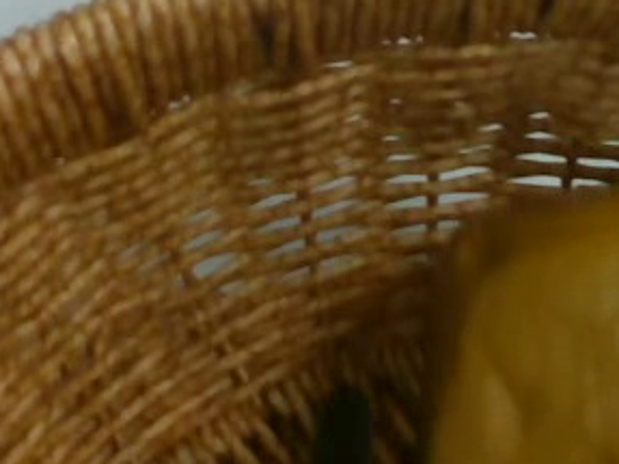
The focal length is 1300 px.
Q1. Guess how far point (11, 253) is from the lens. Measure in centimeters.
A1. 19

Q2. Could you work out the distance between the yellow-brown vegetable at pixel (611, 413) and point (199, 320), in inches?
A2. 3

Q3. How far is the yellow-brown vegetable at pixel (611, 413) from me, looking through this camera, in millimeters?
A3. 172

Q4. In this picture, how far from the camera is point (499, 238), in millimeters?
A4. 192

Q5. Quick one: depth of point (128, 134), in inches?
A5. 7

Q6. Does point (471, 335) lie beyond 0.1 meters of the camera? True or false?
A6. true

